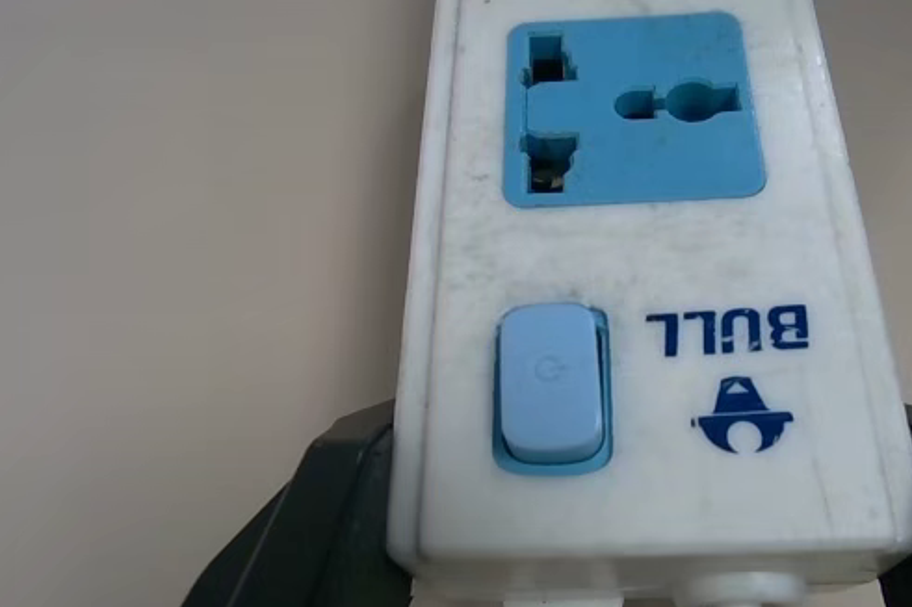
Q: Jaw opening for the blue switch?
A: A grasp on the blue switch requires a jaw opening of about 0.5 inches.
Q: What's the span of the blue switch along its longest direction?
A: The object referred to as the blue switch is roughly 0.7 inches long.
